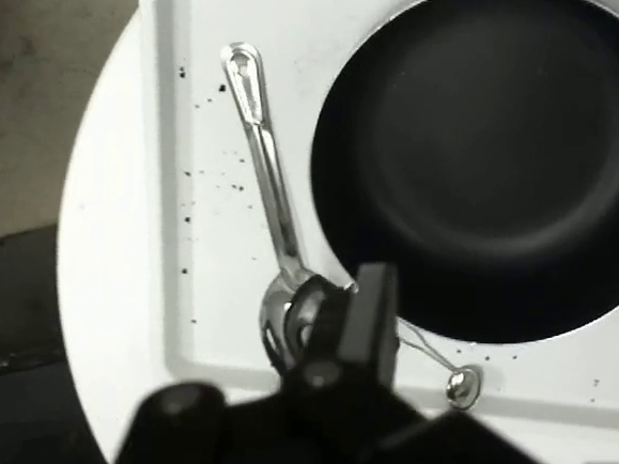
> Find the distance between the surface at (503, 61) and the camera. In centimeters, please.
56.2 centimeters.
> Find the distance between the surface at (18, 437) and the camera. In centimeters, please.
117.1 centimeters.
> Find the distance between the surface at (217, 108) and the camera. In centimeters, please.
64.1 centimeters.
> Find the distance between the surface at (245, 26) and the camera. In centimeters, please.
59.9 centimeters.
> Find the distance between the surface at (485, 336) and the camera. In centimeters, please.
56.0 centimeters.
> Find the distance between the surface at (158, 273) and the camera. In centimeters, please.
69.0 centimeters.
